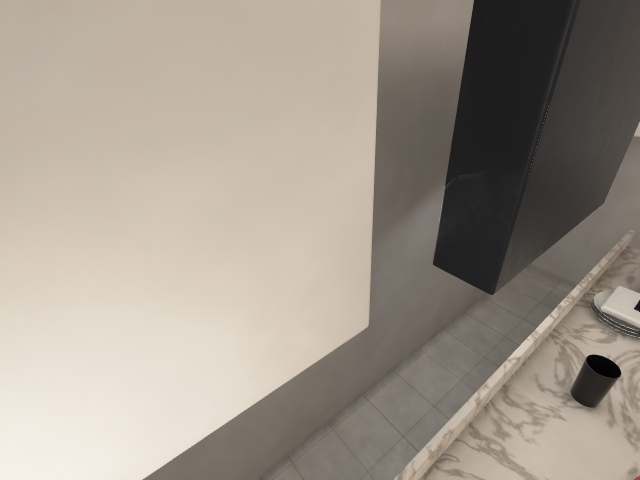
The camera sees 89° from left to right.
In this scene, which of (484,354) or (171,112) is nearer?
(171,112)

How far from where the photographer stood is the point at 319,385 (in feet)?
5.98

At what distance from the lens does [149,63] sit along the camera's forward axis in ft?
0.78

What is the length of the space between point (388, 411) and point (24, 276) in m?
2.25

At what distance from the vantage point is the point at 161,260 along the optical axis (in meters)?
0.30

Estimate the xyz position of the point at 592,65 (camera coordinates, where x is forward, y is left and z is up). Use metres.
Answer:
(0.738, -0.613, 0.393)

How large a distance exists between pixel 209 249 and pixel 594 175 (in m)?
1.33

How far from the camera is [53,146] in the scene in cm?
22.3

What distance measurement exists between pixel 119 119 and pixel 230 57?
100mm

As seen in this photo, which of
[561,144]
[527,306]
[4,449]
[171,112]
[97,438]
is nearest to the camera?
[171,112]

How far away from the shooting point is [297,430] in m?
1.87

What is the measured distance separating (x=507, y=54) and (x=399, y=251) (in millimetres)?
1180

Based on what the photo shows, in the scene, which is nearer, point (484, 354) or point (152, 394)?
point (152, 394)

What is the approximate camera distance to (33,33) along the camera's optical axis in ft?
0.65

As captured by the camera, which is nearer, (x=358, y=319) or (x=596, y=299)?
(x=358, y=319)

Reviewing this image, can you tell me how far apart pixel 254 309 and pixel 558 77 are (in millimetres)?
738

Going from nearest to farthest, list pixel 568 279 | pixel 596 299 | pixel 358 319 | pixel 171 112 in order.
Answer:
1. pixel 171 112
2. pixel 358 319
3. pixel 596 299
4. pixel 568 279

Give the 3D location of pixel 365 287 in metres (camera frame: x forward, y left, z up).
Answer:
(0.525, -0.073, -0.076)

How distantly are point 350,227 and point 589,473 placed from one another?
49.48 inches

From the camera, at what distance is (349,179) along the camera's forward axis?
408 millimetres

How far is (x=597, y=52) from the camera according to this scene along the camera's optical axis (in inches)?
28.60

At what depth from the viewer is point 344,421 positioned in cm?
207.0

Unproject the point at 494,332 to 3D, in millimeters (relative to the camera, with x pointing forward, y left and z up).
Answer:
(2612, -1391, -737)
